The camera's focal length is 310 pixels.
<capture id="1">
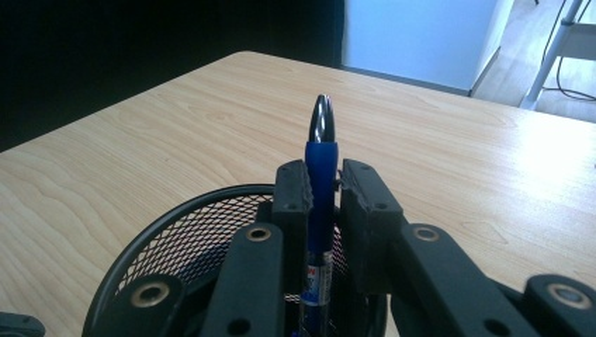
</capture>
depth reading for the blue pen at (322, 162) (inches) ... 3.9
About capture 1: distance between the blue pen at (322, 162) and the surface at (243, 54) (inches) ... 20.7
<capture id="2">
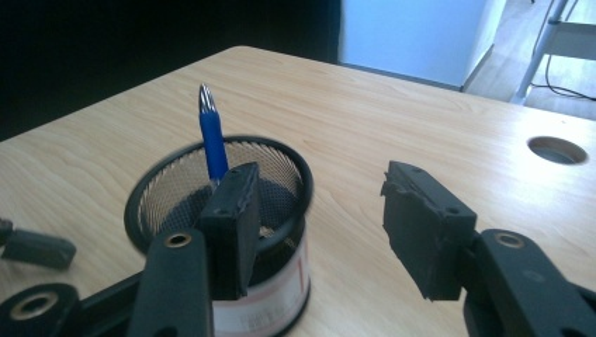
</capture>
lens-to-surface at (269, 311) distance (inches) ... 6.2
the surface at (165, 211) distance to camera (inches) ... 6.7
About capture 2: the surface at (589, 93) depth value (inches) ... 63.7
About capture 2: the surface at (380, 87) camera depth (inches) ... 17.6
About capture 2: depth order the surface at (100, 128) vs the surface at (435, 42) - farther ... surface at (435, 42)
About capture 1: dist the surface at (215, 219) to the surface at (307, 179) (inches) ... 2.2
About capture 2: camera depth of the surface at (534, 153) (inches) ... 12.4
